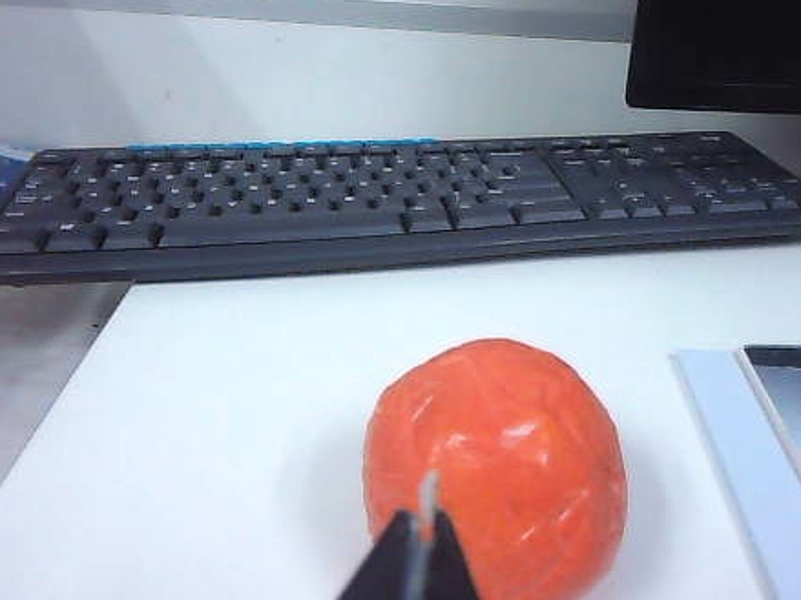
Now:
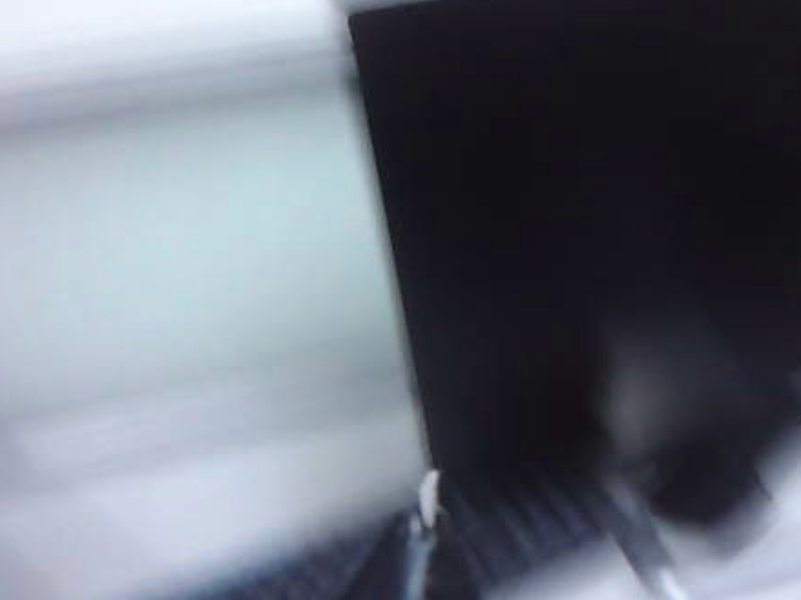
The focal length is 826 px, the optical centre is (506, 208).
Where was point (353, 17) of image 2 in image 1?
out of view
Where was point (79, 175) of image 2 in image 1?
out of view
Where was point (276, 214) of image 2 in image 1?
out of view
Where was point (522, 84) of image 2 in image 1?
out of view
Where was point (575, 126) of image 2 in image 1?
out of view
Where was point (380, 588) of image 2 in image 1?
on the gripper
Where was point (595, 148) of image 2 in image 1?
out of view
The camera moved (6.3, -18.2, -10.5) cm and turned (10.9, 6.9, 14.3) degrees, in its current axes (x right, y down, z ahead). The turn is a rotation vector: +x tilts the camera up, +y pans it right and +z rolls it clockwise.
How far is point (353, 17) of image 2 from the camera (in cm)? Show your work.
In image 1: out of view, so can't triangulate
Depth ≈ 46.8 cm
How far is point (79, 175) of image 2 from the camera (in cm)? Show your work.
In image 1: out of view, so can't triangulate
Depth ≈ 64.1 cm
